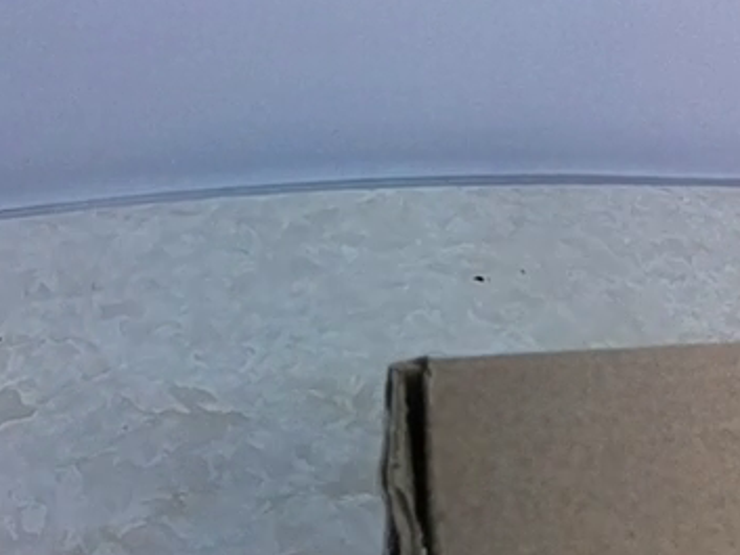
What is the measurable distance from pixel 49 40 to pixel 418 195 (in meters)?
0.311

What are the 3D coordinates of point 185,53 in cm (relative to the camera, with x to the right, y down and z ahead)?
(-13.7, -16.7, 52.3)

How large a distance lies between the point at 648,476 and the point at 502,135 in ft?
2.007

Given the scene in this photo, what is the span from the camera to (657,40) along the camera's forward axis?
61.7cm

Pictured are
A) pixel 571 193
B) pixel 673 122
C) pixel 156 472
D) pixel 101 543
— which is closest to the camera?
pixel 101 543

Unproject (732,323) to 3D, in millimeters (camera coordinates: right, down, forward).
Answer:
(276, 31, 519)

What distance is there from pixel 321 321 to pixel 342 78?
0.703 feet

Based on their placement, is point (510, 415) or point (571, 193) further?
point (571, 193)

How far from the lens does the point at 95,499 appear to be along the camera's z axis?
344 mm

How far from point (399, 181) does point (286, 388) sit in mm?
273

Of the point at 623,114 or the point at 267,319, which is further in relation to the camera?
the point at 623,114

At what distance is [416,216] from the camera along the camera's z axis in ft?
1.875

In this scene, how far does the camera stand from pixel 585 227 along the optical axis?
59.3 cm

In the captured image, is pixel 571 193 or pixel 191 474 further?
pixel 571 193

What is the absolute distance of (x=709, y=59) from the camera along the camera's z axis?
64.2 cm

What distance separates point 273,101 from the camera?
57.0 centimetres

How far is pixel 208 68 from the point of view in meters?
0.537

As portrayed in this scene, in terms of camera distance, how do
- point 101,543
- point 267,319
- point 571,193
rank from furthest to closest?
point 571,193 > point 267,319 > point 101,543

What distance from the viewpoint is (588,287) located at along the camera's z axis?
527 millimetres

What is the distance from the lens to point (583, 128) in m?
0.662

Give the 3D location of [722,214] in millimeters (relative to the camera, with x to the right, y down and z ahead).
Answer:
(333, -66, 651)

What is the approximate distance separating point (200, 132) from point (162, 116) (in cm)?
3.4

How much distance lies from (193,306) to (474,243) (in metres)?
0.215
